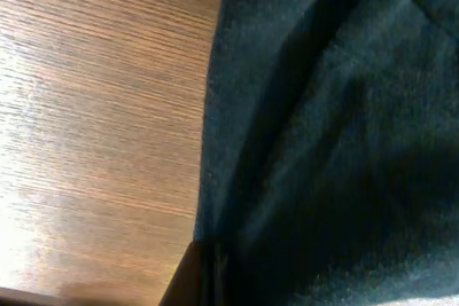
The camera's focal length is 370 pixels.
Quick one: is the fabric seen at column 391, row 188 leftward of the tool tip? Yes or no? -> no
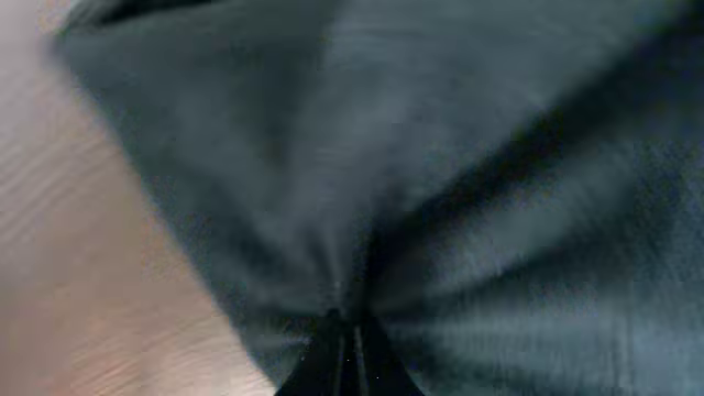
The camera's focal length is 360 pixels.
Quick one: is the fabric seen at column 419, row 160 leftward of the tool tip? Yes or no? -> no
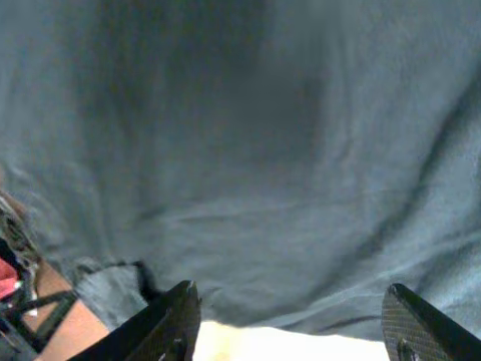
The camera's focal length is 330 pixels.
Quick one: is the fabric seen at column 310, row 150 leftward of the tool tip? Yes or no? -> no
